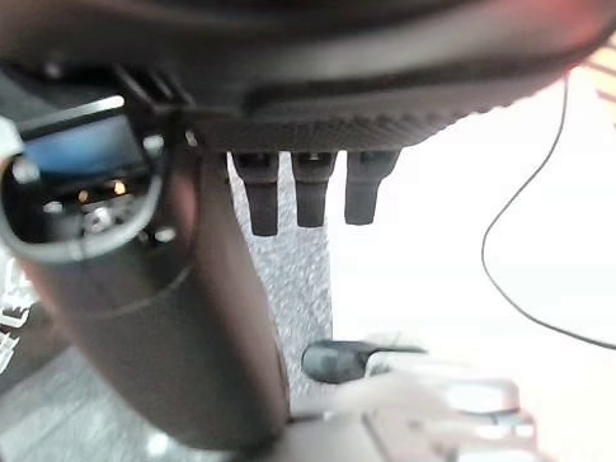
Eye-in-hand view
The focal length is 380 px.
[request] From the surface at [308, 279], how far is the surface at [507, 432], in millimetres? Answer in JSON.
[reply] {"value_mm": 453}
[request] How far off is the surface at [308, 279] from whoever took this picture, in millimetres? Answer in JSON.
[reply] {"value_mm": 615}
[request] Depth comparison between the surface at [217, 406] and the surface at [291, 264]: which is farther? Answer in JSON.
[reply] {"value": "surface at [291, 264]"}
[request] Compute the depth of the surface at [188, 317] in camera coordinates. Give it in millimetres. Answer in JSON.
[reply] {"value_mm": 58}
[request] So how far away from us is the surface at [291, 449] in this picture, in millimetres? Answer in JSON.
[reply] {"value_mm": 104}
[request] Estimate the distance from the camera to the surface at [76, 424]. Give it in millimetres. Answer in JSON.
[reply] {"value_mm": 212}
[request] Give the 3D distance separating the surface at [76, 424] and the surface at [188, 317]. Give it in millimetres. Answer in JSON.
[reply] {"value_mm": 223}
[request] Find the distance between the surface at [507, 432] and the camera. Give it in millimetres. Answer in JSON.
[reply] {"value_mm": 171}
